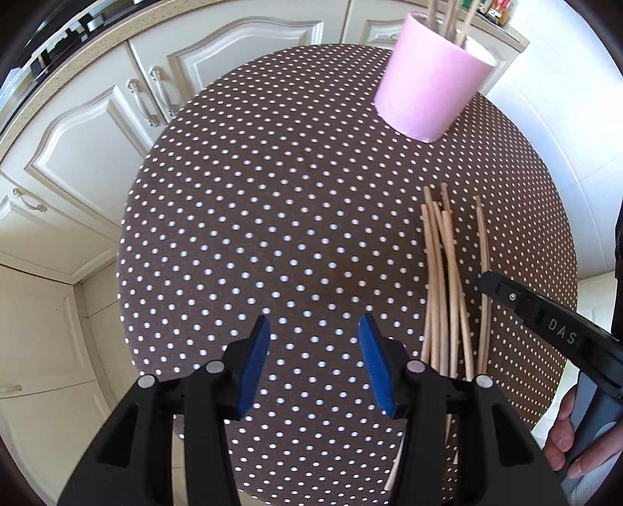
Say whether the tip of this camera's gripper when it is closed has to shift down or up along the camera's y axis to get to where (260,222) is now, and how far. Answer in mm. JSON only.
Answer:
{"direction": "up", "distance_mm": 61}

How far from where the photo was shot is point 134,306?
13.6cm

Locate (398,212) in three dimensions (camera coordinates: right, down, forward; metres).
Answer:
(0.065, -0.036, 0.171)

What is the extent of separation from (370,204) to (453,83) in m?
0.121

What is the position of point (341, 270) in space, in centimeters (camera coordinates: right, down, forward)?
(1.8, 0.7, 15.7)

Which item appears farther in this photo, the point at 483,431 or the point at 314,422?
the point at 314,422

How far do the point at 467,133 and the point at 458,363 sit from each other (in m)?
0.244

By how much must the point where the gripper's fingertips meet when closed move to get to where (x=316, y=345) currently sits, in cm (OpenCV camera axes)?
(0.2, 1.9, 1.4)

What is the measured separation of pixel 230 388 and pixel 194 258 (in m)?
0.105

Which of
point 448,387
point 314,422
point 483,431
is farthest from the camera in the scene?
point 314,422

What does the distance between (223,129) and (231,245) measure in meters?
0.107

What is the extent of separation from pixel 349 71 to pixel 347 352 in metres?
0.284

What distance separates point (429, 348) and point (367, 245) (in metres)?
0.086

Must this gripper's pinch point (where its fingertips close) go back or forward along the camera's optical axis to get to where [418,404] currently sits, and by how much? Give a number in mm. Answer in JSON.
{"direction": "back", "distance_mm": 72}

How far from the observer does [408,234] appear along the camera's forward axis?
0.168m

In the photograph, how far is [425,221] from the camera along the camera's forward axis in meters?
0.163

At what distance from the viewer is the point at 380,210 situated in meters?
0.170

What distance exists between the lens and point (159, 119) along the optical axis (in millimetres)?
358

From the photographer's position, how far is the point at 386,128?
192mm

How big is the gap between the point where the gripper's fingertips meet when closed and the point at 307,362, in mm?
32

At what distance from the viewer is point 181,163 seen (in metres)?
0.163

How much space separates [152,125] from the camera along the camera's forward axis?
0.361 metres

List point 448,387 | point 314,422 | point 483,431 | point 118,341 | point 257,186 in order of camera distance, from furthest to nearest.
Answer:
1. point 118,341
2. point 257,186
3. point 314,422
4. point 448,387
5. point 483,431

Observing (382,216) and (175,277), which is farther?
(382,216)

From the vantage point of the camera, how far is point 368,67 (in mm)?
215

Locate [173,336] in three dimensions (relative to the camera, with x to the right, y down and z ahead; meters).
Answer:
(-0.094, 0.051, 0.136)

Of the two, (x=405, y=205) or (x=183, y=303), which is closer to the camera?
(x=183, y=303)
